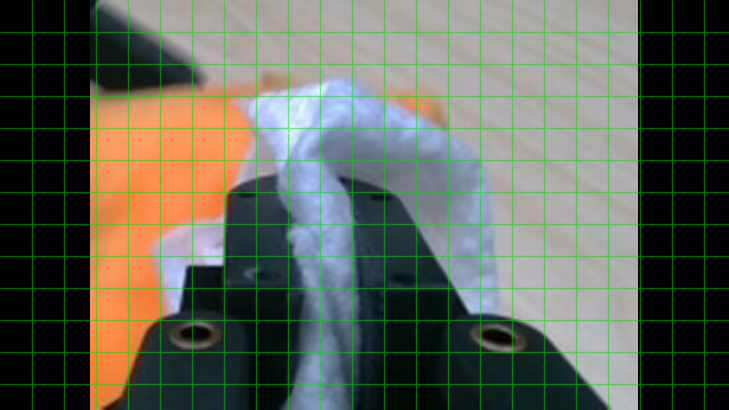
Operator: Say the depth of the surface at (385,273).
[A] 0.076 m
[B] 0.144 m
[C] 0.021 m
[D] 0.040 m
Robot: A
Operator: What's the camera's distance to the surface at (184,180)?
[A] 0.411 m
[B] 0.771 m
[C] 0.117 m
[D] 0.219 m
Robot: C
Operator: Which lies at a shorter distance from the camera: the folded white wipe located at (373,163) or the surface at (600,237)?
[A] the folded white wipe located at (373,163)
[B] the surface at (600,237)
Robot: A
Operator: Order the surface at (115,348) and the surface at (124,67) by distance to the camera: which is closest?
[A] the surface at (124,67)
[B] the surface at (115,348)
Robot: B
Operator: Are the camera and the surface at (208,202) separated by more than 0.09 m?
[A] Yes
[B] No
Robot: A
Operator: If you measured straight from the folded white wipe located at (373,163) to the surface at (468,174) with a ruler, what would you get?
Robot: 0.021 m
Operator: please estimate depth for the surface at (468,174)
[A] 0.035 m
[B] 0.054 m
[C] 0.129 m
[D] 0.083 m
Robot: C
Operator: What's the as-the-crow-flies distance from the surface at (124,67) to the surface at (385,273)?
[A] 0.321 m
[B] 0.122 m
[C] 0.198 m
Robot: B
